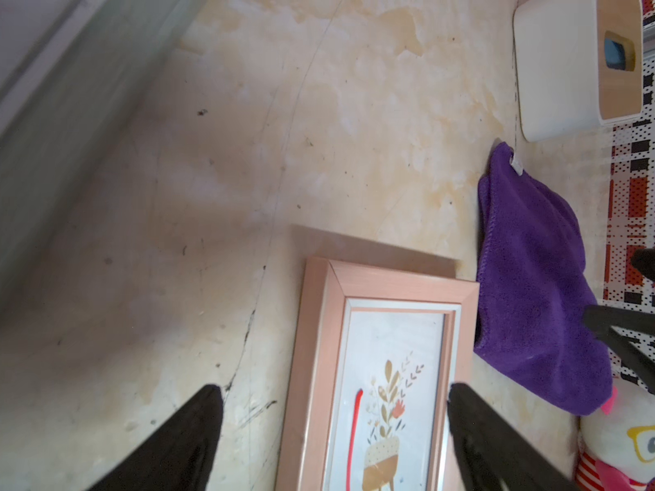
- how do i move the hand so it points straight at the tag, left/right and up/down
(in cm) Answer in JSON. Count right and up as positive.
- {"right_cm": 18, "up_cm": 3}
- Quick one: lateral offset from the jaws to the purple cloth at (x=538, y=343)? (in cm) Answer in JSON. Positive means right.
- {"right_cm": 18}
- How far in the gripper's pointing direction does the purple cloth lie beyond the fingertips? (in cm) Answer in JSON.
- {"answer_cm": 11}
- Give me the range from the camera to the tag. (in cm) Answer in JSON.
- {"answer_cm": 27}
